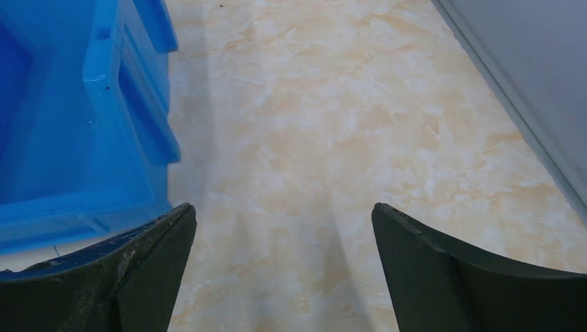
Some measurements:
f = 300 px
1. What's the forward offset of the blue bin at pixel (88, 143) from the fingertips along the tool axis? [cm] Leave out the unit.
9.3
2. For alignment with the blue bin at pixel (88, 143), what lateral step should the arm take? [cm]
left: 16.5
